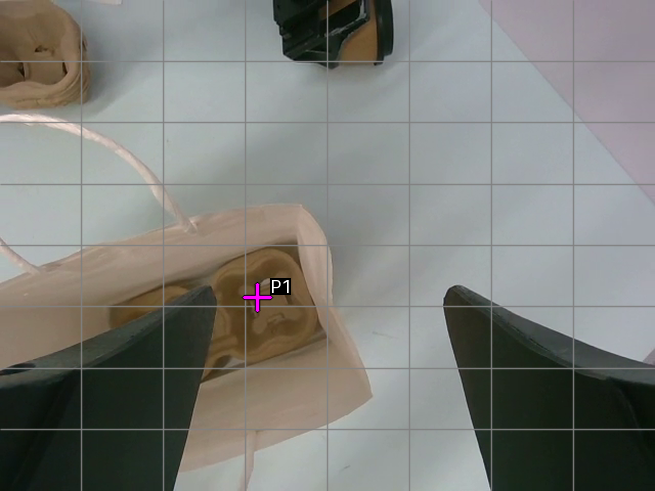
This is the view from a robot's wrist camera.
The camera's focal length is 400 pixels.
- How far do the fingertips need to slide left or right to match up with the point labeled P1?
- left: 0.073 metres
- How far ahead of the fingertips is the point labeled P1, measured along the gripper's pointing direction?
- 0.137 metres
